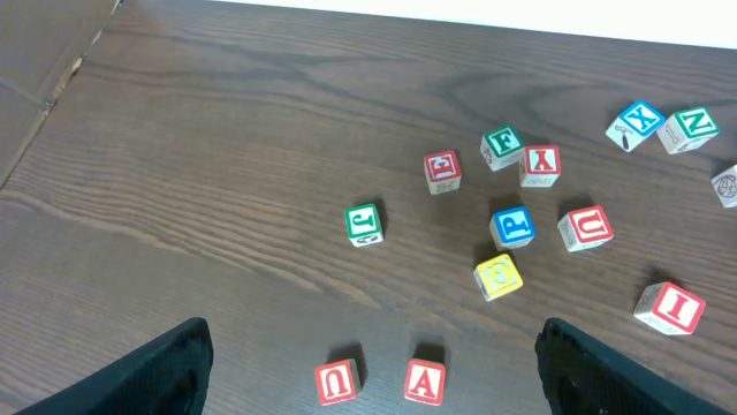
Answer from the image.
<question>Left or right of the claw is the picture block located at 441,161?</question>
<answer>From what I can see, right.</answer>
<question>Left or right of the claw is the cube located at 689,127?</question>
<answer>From what I can see, right.</answer>
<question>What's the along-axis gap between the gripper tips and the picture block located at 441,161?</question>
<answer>About 27.7 centimeters.</answer>
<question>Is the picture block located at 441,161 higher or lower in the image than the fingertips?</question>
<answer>The picture block located at 441,161 is higher in the image.</answer>
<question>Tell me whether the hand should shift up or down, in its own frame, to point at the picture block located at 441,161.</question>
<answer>Move down.</answer>
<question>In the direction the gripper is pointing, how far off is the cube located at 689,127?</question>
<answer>It's 26.8 centimeters.</answer>
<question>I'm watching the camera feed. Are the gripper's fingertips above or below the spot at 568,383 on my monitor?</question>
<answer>In the image, the gripper's fingertips are above the spot at 568,383.</answer>
